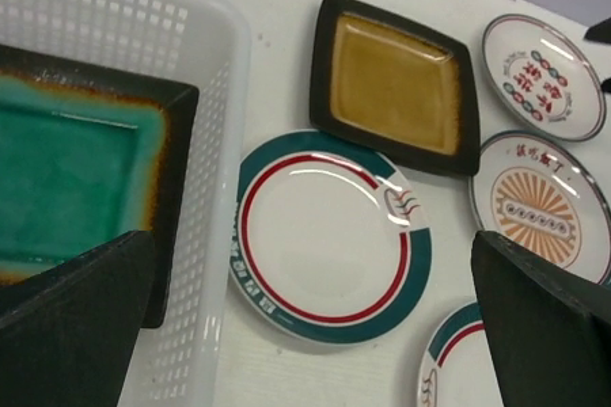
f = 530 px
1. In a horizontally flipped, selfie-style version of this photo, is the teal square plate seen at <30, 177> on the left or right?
Right
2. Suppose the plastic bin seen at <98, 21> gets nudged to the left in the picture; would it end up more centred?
No
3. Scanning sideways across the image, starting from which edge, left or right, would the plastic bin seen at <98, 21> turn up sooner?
Left
